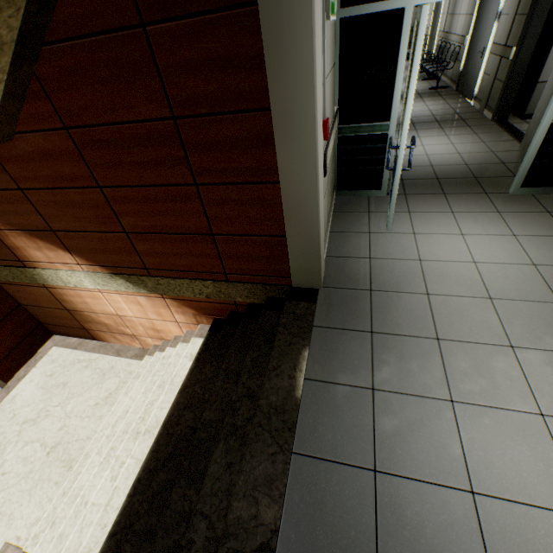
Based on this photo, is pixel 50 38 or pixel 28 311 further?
pixel 28 311

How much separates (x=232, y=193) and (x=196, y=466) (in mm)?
2137

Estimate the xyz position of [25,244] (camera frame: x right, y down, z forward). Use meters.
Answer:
(-3.15, -0.40, 3.47)

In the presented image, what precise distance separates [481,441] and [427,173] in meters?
3.95

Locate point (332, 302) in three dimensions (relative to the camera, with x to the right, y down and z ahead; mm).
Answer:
(529, 250, 2625)

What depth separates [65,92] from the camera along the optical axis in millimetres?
2053

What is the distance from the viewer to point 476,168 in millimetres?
4273

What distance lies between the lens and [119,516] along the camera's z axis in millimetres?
2184

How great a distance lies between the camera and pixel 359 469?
164 cm

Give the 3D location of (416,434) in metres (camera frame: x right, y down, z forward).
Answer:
(0.88, 0.99, 1.74)

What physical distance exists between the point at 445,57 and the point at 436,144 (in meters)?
6.43

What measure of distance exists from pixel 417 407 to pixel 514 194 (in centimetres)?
339

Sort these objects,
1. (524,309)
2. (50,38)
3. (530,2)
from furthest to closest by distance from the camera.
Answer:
(530,2) > (524,309) > (50,38)

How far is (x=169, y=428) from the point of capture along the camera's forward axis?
2639mm

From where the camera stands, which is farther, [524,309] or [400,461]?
[524,309]

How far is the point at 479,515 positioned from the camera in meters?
1.43

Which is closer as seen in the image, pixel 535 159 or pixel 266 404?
pixel 266 404

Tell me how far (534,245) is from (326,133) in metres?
2.48

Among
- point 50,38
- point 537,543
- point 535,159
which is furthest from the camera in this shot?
point 535,159

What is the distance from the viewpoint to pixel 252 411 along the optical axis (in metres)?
2.14

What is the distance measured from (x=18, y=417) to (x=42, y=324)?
1599 mm

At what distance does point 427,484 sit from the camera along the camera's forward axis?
1.55 meters

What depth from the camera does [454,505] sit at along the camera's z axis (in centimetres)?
147
